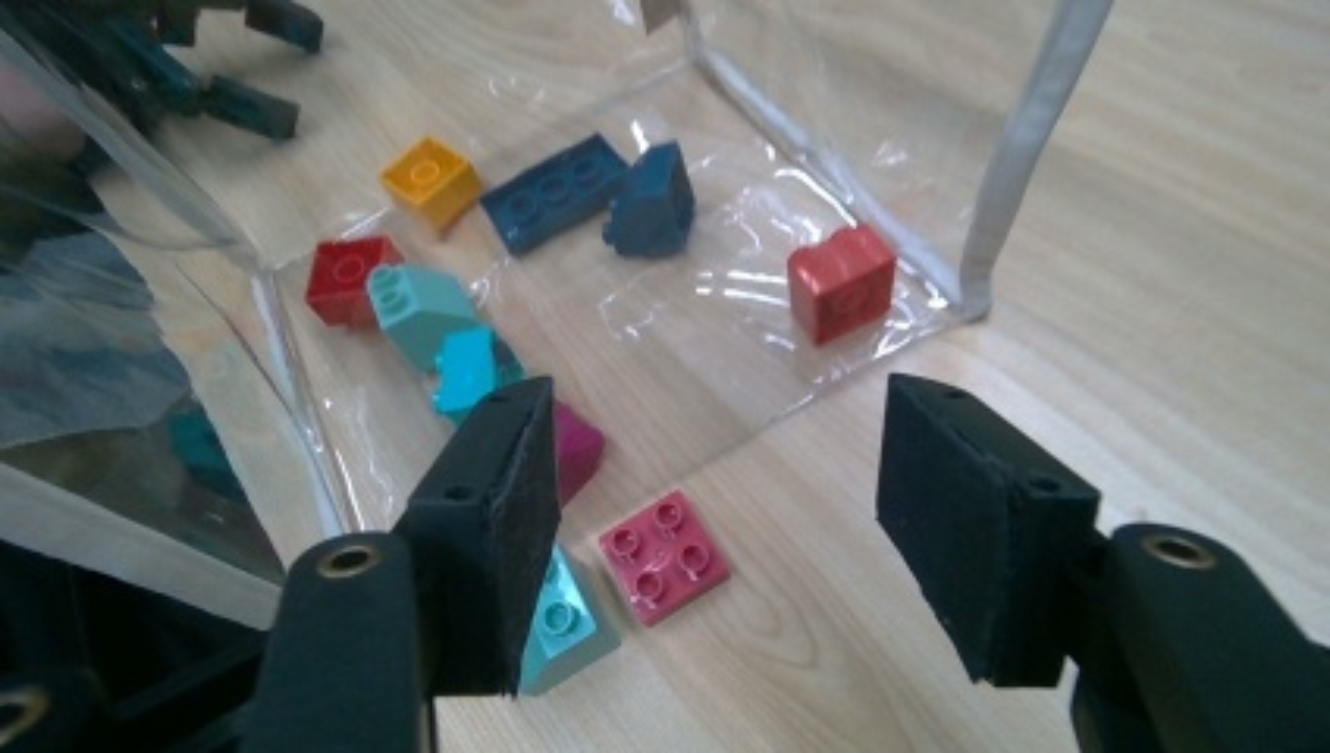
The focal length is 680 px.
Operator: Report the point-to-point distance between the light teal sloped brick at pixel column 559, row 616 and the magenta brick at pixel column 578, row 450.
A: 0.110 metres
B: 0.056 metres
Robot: B
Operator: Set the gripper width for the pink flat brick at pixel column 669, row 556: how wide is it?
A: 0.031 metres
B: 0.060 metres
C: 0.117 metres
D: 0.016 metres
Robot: A
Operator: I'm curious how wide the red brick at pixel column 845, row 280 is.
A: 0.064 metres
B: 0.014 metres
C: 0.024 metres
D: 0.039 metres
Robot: D
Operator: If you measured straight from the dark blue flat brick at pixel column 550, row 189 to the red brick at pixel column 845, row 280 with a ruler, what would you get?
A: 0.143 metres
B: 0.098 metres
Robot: A
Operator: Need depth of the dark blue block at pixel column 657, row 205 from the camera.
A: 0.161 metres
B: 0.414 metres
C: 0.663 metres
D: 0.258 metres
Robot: D
